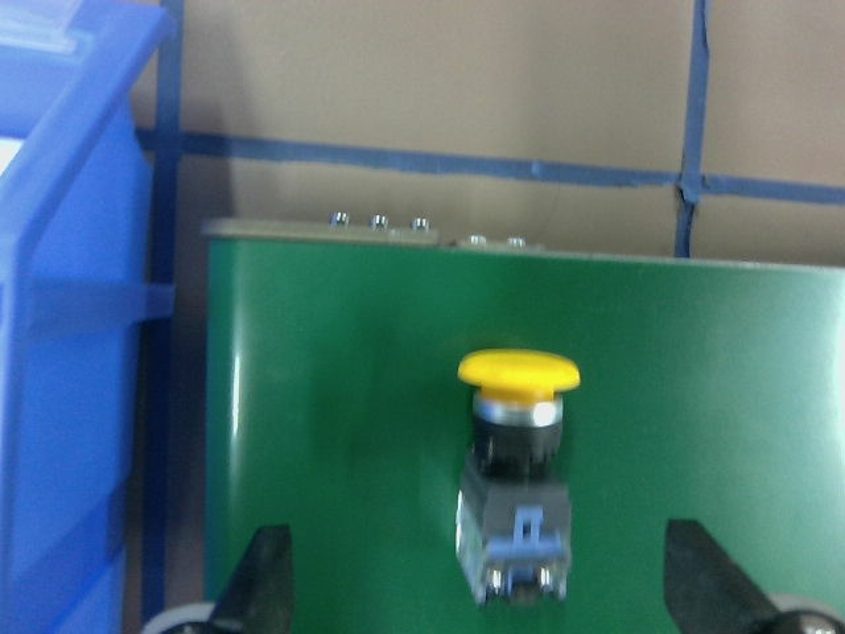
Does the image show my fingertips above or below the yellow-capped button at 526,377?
The fingertips appear below the yellow-capped button at 526,377 in the image.
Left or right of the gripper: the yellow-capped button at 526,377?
That's right.
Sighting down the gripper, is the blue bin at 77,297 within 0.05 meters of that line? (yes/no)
No
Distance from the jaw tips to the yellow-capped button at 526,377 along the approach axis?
The yellow-capped button at 526,377 is 5.1 centimeters ahead.
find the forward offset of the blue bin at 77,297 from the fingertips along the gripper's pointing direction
Around 1.6 centimeters to go.
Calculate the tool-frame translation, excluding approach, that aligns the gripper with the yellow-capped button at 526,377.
The gripper should go 2.1 centimeters right and 3.2 centimeters up.
